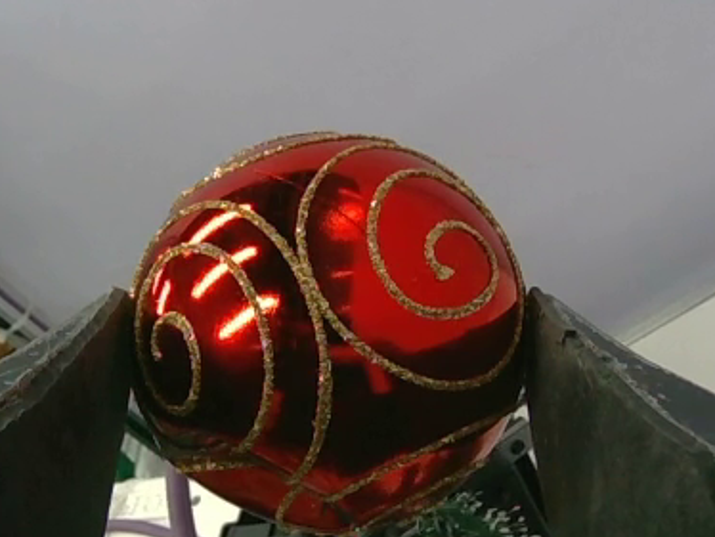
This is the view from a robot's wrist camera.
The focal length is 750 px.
Q1. Are the camera and the spot at (383, 270) separated by more than 85 millimetres? (Y/N)
A1. Y.

Q2. How far from the camera would you say the spot at (469, 323) is (millimetres)? Reply in plain English.
A2. Depth: 124 millimetres.

Q3. whats closer to the camera the spot at (350, 497) or the spot at (677, 169)
Reply in plain English.
A3. The spot at (350, 497) is nearer the lens.

Q4. I want to know how far the bauble seen at (325, 327) is from the camera. (in millimetres) Reply in plain English.
A4. Roughly 115 millimetres from the viewpoint.

Q5. camera to the spot at (436, 274) distance pls
(in millimetres) Reply in plain English.
A5. Depth: 123 millimetres.

